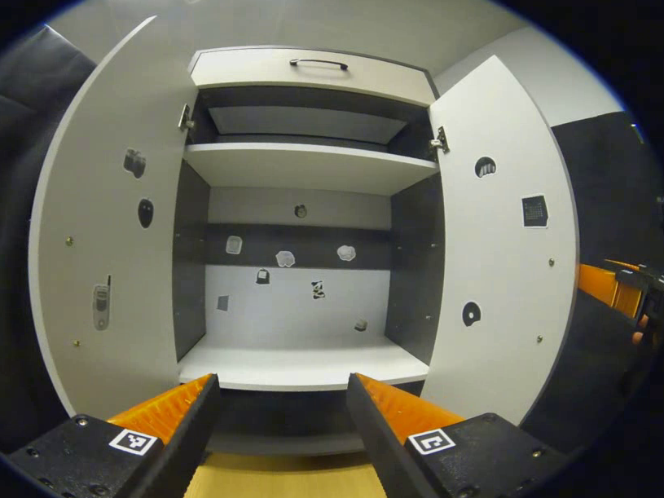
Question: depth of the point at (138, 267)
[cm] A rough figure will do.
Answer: roughly 24 centimetres

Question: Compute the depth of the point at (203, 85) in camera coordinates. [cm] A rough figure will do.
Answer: roughly 36 centimetres

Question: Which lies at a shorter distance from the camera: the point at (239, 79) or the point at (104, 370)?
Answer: the point at (104, 370)

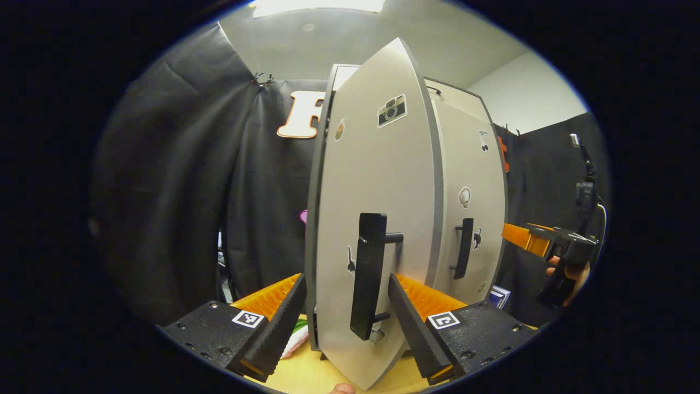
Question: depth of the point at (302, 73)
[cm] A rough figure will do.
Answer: roughly 67 centimetres

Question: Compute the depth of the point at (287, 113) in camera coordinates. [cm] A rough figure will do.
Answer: roughly 64 centimetres

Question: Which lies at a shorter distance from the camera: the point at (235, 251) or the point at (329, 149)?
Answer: the point at (329, 149)

